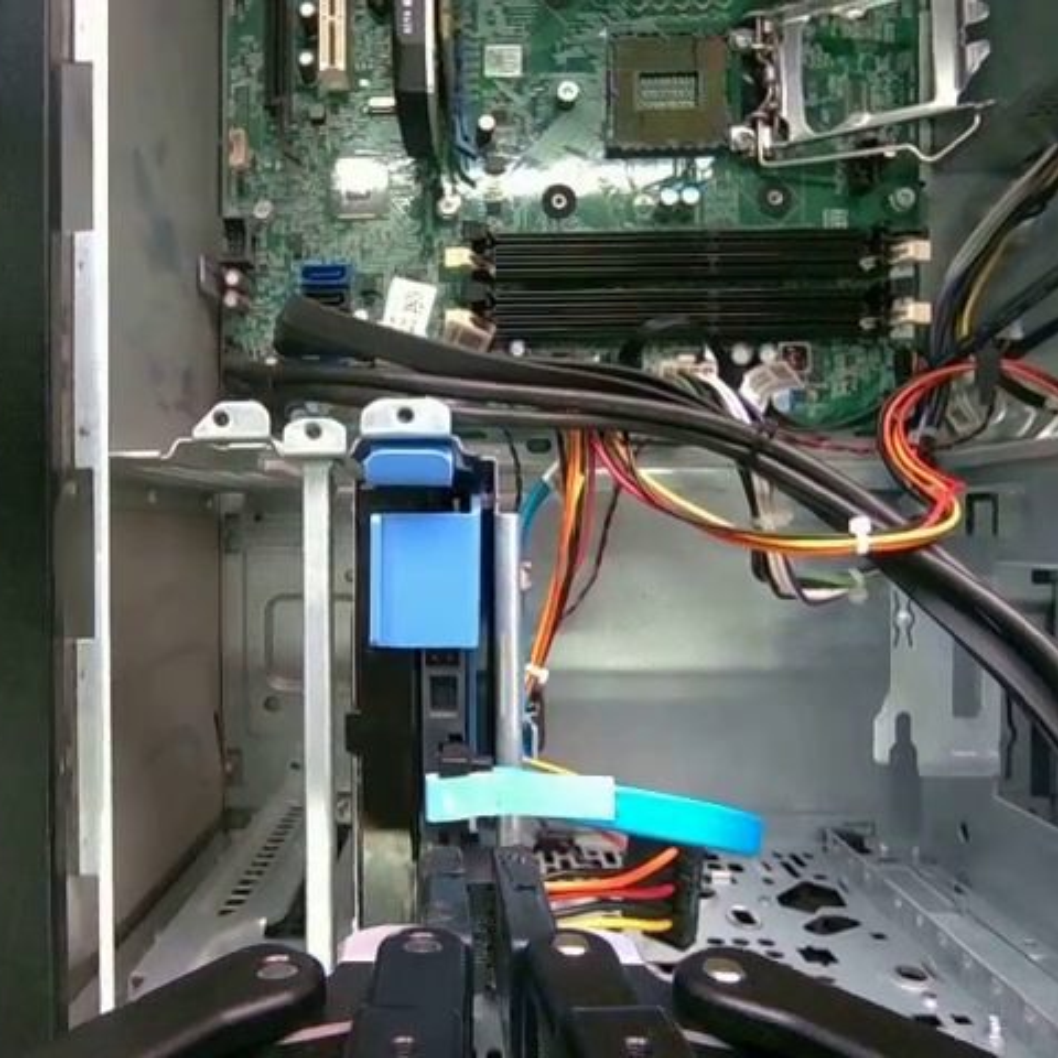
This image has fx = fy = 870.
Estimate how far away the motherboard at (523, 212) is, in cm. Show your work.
True size ≈ 24.6 cm
Edges: (223, 212), (922, 212)
Size in pixels = 922 - 223 = 699 px
Distance from the camera = focal length × true size / size in pixels = 870 × 24.6 / 699 = 30.6 cm
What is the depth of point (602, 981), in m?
0.097
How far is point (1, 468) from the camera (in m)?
0.157
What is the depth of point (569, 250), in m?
0.302
